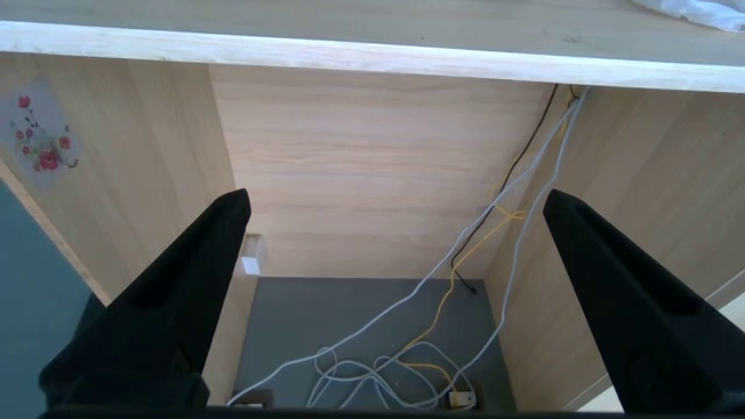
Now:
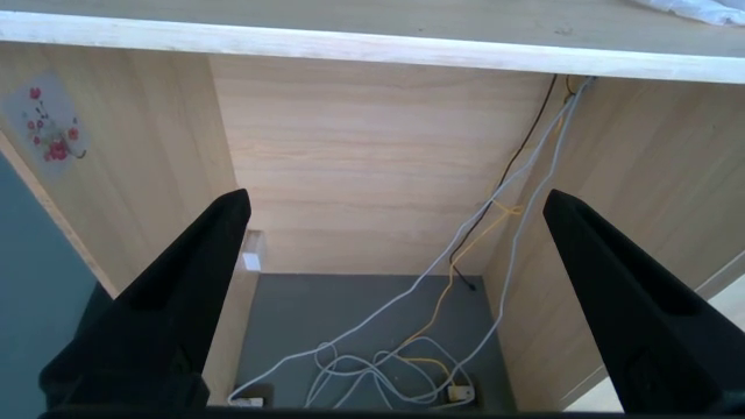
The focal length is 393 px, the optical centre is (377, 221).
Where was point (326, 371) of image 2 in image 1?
[326, 377]
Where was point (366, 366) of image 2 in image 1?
[366, 371]
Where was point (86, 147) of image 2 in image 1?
[79, 156]
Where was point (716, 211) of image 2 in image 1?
[725, 219]
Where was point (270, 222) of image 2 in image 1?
[270, 226]
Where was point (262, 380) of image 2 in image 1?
[261, 386]
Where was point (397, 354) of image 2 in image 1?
[398, 359]
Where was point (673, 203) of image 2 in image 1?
[680, 210]
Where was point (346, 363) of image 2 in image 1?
[346, 369]
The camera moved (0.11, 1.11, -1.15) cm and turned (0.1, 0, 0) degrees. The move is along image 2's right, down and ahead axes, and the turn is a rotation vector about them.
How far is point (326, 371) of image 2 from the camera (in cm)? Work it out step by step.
Match in image 1: (326, 377)
Lens distortion: small
With the camera's turn undone = (326, 377) rotated by (-0.1, 0, 0) degrees = (326, 378)
Shift in y = 378 - 371 = 7 px, too small to triangulate
Depth ≈ 105.7 cm
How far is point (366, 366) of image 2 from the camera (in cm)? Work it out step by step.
Match in image 1: (366, 371)
Lens distortion: small
With the camera's turn undone = (366, 371) rotated by (-0.1, 0, 0) degrees = (366, 372)
Shift in y = 372 - 366 = 6 px, too small to triangulate
Depth ≈ 107.3 cm
